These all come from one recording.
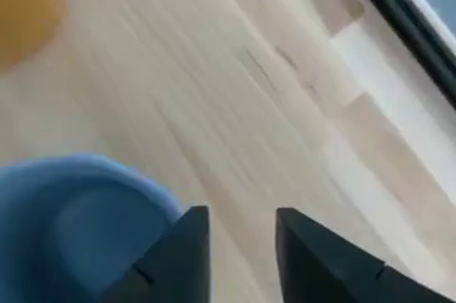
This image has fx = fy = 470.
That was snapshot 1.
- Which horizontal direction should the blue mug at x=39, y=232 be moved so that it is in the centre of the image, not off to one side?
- Right
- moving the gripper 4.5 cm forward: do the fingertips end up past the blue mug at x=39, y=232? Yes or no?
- No
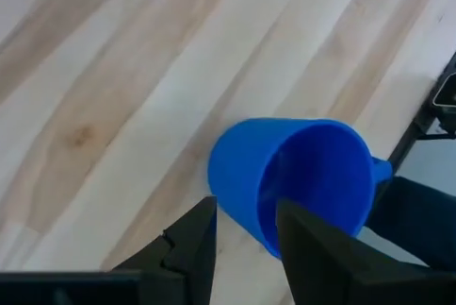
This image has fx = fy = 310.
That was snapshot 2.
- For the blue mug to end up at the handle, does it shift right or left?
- Right
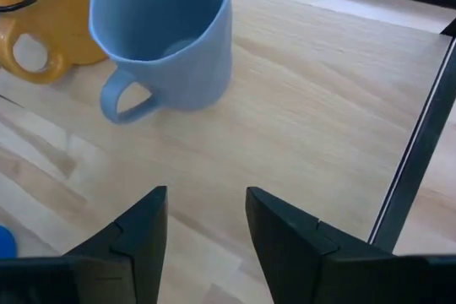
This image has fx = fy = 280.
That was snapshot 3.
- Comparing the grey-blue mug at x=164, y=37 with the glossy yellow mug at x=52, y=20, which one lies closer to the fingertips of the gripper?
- The grey-blue mug
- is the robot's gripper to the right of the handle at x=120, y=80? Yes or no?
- Yes
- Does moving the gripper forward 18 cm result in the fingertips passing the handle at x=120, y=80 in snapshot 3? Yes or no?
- Yes
